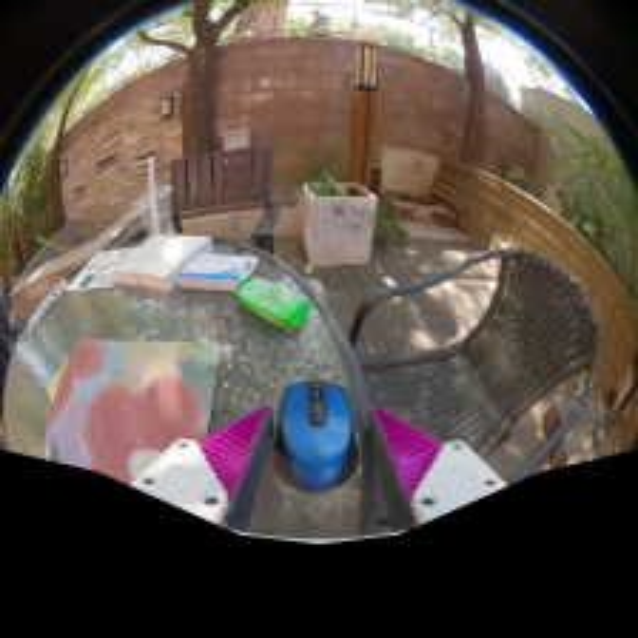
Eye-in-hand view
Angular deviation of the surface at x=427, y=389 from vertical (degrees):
88°
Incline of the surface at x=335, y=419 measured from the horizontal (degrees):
11°
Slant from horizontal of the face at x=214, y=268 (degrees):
2°
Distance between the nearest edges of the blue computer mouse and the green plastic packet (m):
0.082m
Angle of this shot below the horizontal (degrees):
45°
